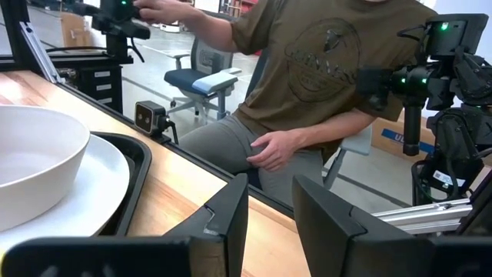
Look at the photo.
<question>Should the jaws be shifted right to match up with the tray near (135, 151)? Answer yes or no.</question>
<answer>No.</answer>
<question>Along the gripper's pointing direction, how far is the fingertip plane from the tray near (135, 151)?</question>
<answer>23.2 centimeters.</answer>
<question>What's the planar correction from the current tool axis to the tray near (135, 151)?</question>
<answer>Left: 17.2 centimeters, down: 8.0 centimeters.</answer>
